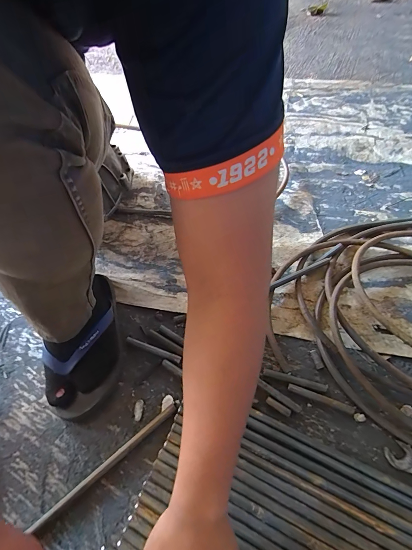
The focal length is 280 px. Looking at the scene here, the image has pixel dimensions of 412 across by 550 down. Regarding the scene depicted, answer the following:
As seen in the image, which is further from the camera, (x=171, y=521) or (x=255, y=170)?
(x=171, y=521)

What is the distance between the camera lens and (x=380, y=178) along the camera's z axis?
0.708m

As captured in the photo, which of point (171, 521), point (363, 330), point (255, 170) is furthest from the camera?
point (363, 330)

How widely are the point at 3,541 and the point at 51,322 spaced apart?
0.201 m

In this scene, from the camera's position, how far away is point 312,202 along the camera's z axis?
2.190ft

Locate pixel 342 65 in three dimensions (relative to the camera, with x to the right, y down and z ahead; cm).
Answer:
(54.7, -84.0, 113.3)

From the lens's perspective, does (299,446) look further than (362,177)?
No

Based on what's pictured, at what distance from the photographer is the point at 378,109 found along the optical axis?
86.9 cm

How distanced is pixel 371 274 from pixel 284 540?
1.410ft

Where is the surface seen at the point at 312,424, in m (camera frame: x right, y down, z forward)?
(0.147, 0.206, 0.389)

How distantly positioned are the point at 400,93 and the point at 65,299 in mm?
1191

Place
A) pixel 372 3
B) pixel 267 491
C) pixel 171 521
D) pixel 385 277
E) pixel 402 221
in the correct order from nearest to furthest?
pixel 171 521
pixel 267 491
pixel 385 277
pixel 402 221
pixel 372 3

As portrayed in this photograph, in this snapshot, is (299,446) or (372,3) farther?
(372,3)

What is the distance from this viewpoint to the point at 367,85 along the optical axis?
3.222 ft

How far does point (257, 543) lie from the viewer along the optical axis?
1.024 ft

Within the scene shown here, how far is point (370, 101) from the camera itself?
2.981 ft

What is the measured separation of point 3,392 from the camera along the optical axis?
0.441 metres

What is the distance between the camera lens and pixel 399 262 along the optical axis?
0.517 m

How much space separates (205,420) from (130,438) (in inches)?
8.50

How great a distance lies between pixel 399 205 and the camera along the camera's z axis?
2.064 ft

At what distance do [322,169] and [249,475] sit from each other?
71.5 cm

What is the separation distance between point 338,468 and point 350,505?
0.118 feet

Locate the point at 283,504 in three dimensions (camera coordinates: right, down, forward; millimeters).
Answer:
(91, 268, 329)
